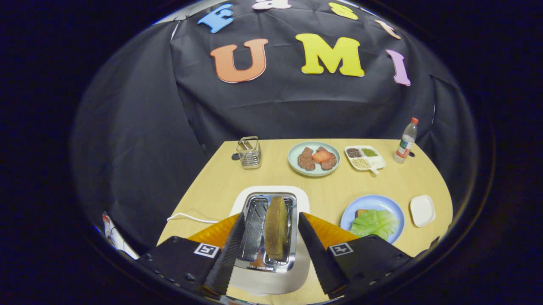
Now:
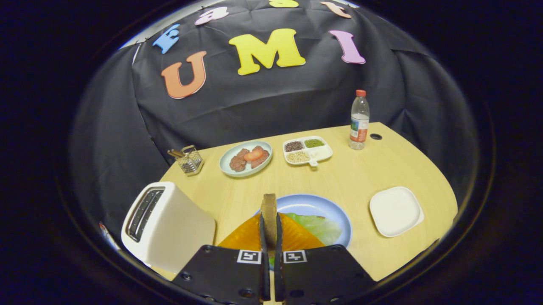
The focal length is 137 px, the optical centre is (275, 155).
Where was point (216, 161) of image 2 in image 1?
[277, 156]
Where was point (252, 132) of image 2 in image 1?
[303, 130]
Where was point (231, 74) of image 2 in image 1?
[294, 70]
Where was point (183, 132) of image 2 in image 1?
[229, 118]
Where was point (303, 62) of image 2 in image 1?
[362, 74]
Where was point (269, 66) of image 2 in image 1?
[332, 71]
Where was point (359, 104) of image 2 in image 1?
[411, 129]
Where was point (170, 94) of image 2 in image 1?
[220, 76]
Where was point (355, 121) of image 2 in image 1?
[405, 141]
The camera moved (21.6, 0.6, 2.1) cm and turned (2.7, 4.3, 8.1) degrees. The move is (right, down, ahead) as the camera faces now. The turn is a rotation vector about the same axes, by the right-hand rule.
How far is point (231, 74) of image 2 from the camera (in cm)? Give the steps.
In image 1: (294, 70)
Lens distortion: too large to triangulate
Depth by eye ≈ 55.3 cm
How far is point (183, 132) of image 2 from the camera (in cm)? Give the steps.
In image 1: (229, 118)
Lens distortion: too large to triangulate
Depth by eye ≈ 69.3 cm
